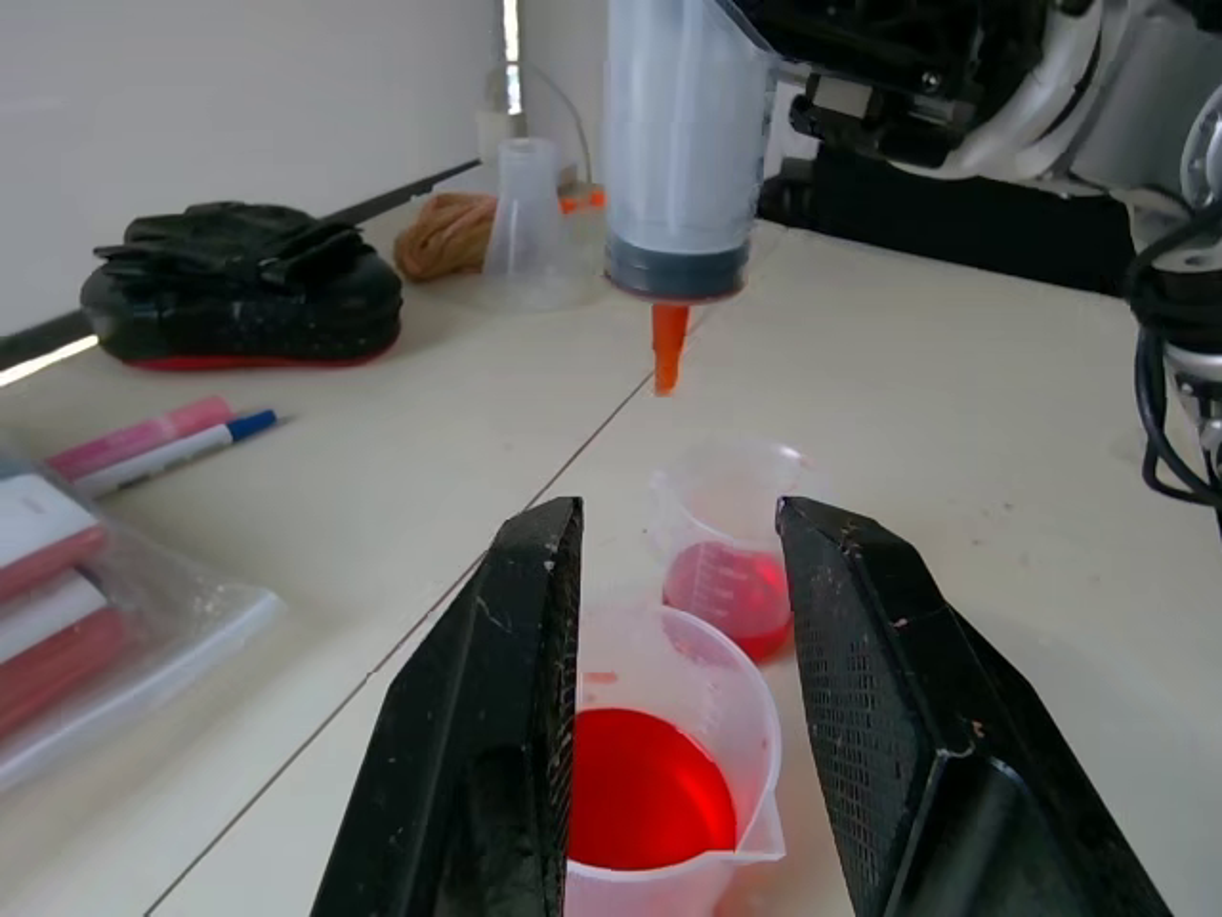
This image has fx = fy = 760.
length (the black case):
21.6cm
